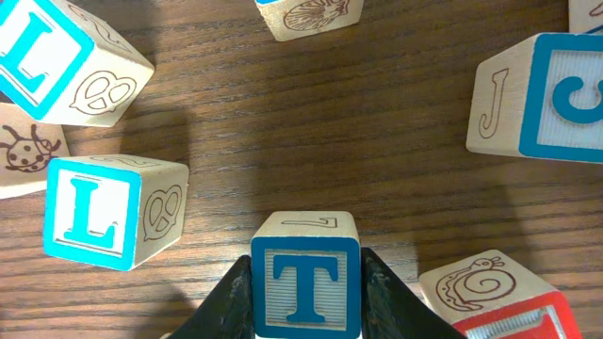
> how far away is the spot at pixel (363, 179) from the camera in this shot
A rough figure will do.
11 cm
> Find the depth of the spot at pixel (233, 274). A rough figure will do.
8 cm
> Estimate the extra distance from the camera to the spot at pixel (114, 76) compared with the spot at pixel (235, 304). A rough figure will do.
3 cm
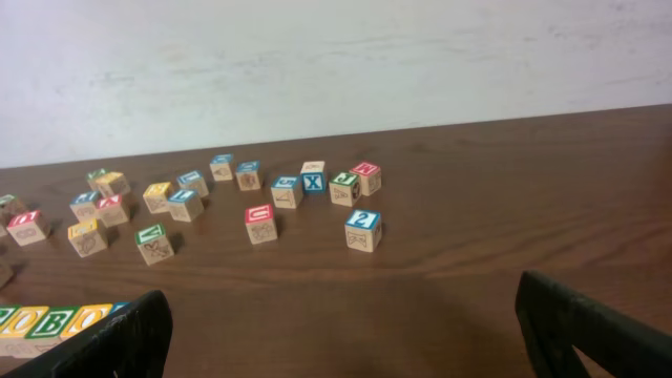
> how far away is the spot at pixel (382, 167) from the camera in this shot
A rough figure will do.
50 cm
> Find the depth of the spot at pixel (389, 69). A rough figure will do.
56 cm
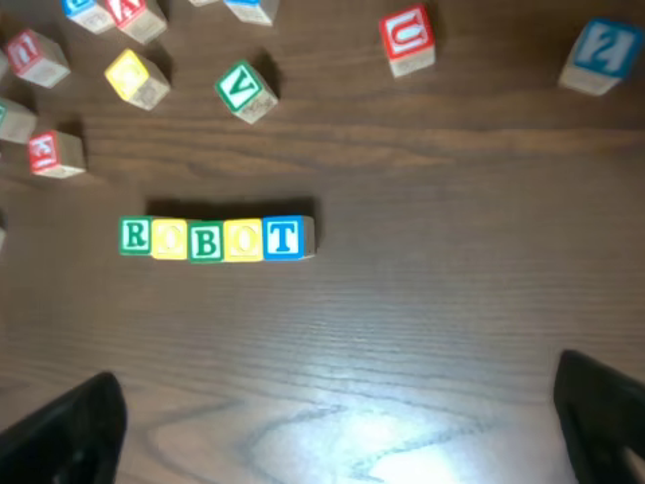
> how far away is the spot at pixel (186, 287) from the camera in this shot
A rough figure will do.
36 cm
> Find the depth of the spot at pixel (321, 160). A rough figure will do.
33 cm
